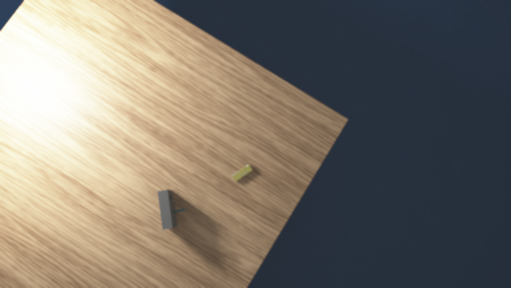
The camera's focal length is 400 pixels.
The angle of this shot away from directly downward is 8 deg.
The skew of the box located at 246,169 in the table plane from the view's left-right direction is 34 deg.
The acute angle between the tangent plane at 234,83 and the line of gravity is 90 deg.
